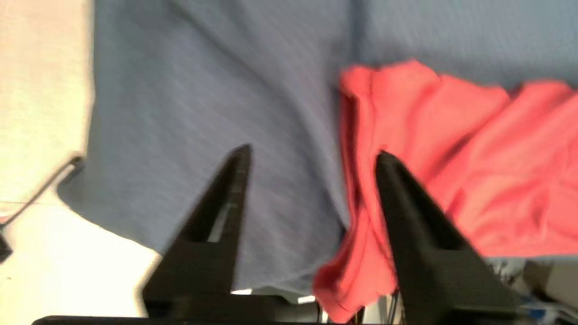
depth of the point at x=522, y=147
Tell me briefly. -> I'd estimate 24.0 centimetres.
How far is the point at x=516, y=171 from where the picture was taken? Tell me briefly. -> 25.4 centimetres or so.
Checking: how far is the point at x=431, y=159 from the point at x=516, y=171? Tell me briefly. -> Best guess: 10.0 centimetres.
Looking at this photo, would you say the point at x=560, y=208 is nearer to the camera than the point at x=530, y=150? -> No.
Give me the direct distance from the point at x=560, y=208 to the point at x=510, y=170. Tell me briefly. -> Just about 11.2 centimetres.
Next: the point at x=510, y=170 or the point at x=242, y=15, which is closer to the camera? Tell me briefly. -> The point at x=242, y=15, I think.
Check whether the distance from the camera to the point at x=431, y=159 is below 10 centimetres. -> No.
